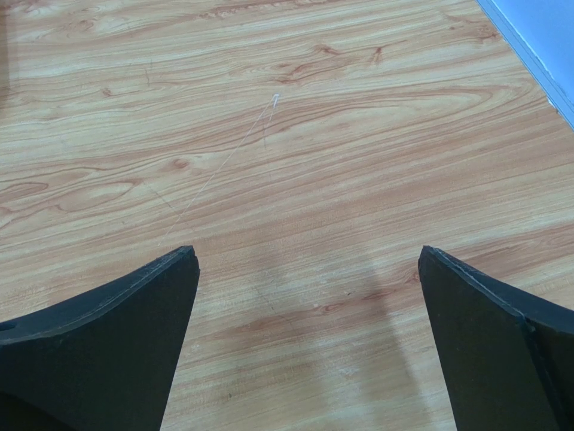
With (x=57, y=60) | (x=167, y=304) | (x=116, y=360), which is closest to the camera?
(x=116, y=360)

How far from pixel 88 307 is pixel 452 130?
0.241 metres

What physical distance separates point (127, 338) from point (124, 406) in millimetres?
16

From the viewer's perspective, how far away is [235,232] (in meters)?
0.225

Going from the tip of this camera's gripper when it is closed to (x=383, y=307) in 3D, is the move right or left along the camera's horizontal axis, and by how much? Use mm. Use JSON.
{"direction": "right", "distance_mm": 43}

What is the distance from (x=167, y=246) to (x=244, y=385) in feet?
0.287

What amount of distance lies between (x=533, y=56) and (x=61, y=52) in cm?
39.2

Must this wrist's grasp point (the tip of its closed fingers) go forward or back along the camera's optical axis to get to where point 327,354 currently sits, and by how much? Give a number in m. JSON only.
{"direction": "forward", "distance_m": 0.045}

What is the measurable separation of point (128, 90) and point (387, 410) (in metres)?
0.259

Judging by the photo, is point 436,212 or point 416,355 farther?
point 436,212

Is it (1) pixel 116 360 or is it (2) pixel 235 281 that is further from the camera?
(2) pixel 235 281

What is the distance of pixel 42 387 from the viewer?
0.222ft

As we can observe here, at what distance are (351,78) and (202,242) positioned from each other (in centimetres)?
15.9

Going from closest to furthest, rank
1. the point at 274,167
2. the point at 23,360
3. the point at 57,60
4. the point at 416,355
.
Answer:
the point at 23,360 < the point at 416,355 < the point at 274,167 < the point at 57,60

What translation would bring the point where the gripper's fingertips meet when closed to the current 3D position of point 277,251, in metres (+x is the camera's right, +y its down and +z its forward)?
(-0.014, 0.003, 0.070)

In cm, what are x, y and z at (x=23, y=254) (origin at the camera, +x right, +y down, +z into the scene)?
(-14.7, 2.2, 22.3)

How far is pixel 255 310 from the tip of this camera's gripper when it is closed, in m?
0.070

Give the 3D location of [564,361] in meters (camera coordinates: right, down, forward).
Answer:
(0.047, 0.025, 0.062)

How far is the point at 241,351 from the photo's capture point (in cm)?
19.6

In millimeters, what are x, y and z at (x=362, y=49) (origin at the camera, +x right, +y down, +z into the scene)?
(58, -127, 290)

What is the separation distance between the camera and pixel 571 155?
24.4 cm

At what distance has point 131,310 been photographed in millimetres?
99

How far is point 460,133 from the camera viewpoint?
25.3cm

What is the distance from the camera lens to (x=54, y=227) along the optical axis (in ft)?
0.754

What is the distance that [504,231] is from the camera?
0.221m

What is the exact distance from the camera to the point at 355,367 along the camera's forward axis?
0.191 m

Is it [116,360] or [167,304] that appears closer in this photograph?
[116,360]
